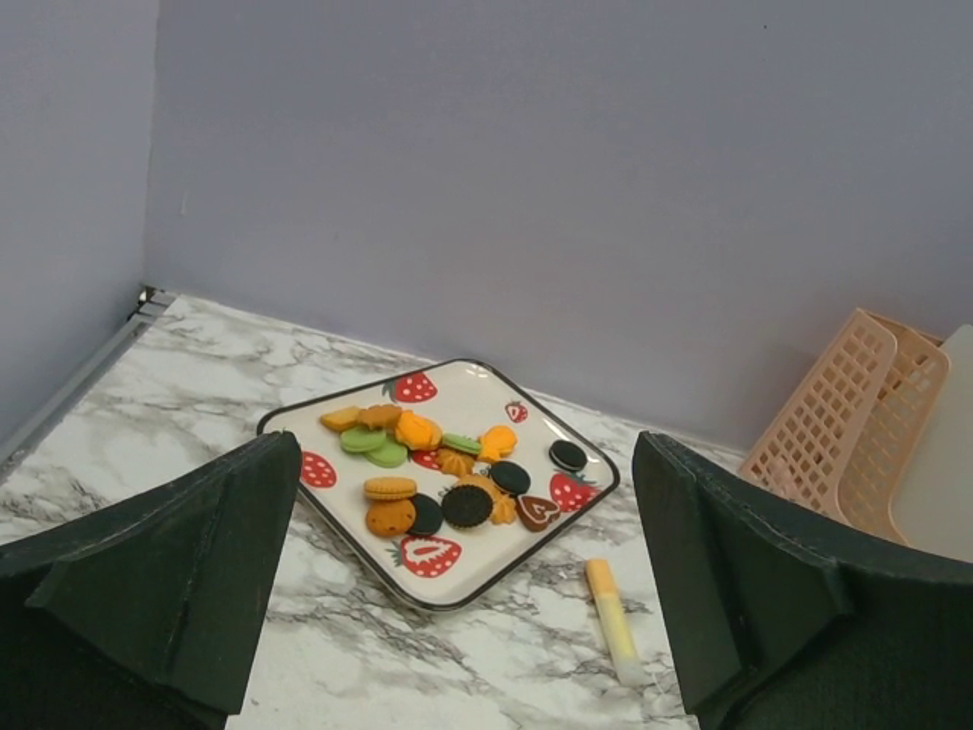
Prompt: Would at least one of these be false in the camera view: 'the orange cookie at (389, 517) is right of the gripper', 'the gripper is left of the orange cookie'?
1) no
2) yes
Response: 2

Prompt: If you push the orange cookie sideways from its right side, as seen from the camera, does it move away from the gripper or toward the gripper?
1) away from the gripper
2) toward the gripper
Response: 1

